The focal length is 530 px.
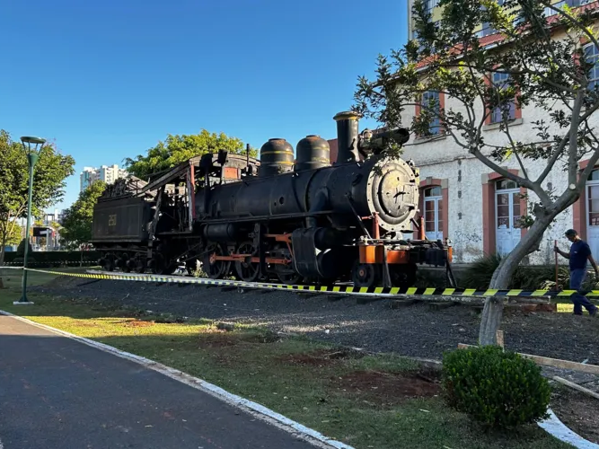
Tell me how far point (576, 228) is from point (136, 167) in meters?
27.6

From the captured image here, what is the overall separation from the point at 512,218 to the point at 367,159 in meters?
8.92

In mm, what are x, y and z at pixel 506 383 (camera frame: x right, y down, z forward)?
(1509, 1169, 3999)

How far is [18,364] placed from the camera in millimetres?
6563

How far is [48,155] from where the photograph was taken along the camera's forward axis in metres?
19.7

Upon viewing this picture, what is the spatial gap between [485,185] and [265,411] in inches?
650

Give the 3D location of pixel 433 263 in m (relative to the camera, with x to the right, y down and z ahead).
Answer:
(2.88, 0.84, 11.70)

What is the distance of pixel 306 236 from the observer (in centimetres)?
1221

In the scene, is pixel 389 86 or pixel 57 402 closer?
pixel 57 402

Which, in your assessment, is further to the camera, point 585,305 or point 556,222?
point 556,222

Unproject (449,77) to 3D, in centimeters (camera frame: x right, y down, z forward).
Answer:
(188, -185, 684)

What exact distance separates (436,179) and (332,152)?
6.30m

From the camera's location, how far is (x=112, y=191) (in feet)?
73.2

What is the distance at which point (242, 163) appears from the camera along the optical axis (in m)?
18.2

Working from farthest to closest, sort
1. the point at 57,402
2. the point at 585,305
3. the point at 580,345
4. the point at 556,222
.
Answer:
the point at 556,222, the point at 585,305, the point at 580,345, the point at 57,402

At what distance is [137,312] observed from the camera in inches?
462

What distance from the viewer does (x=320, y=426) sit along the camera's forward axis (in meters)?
4.28

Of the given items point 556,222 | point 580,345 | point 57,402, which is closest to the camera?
point 57,402

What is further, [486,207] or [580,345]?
[486,207]

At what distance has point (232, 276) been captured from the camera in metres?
16.5

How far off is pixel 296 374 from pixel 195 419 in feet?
5.72

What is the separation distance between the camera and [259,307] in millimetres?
11478

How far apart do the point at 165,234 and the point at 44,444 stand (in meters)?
14.8
